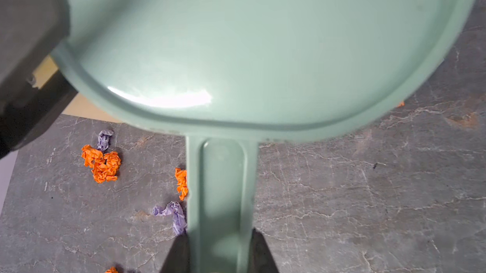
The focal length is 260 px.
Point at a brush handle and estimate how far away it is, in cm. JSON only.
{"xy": [221, 168], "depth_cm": 8.1}
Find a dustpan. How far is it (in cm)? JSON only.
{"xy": [241, 39], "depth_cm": 6.8}
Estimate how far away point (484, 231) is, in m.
0.20
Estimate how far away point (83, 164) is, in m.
0.48
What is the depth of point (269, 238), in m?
0.28
